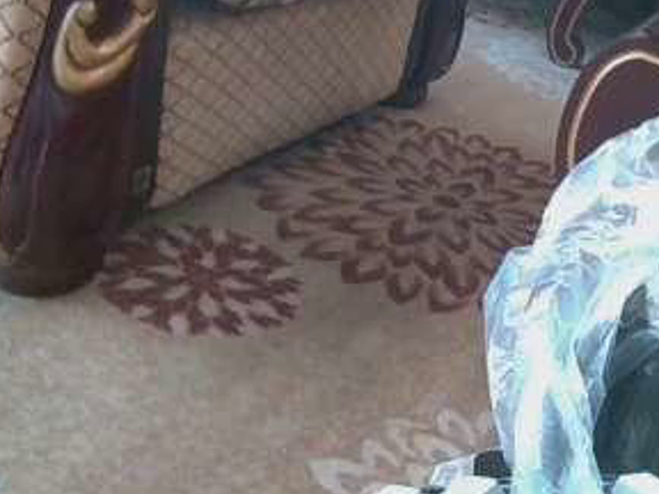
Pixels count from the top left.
Camera-to-surface at x=56, y=449 range? Roughly is fine.
Answer: 780 millimeters
distance from camera to the surface at x=442, y=115? Roughly is fine.
Answer: 1591 millimeters
Depth check: is the surface at x=536, y=56 in front of the surface at x=175, y=241 from the camera's point of view?
Answer: no
Estimate the camera's range to the surface at x=69, y=410. Roughly is fine.
Answer: 822 millimeters
please estimate depth for the surface at x=216, y=24
Roughly is fine.
Answer: 988 millimeters
Please compute the straight-line distance between the surface at x=442, y=323 and the surface at x=536, y=56. Roughly is fine.
Answer: 1188 millimeters
Between the surface at x=442, y=115 and the surface at x=175, y=241, how far is it? Roughly is fine.
Answer: 669 millimeters
If I'm looking through this camera, how far away is the surface at x=442, y=323? Roughly is fine.
Answer: 1037 millimeters
